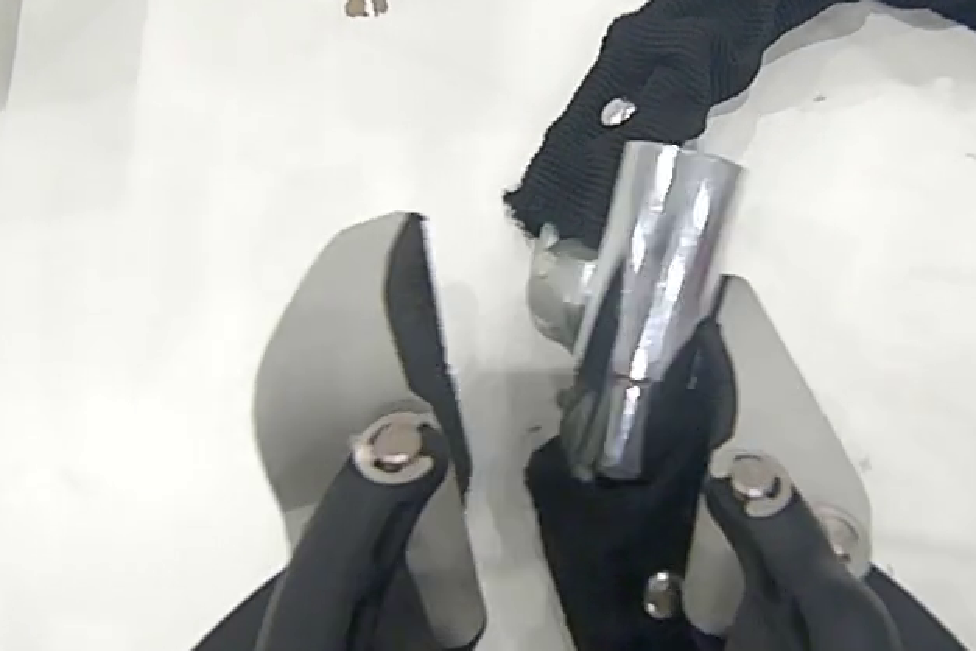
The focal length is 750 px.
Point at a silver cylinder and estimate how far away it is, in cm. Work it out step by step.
Location: (653, 287)
Opposite edges: (606, 477), (688, 150)
Size in pixels = √((688 - 606)² + (477 - 150)²) = 337 px
Real size ≈ 4.8 cm
Distance from the camera = focal length · real size / size in pixels = 750 · 4.8 / 337 = 10.7 cm
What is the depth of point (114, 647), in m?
0.122
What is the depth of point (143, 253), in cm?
13.7
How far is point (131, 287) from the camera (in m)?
0.136
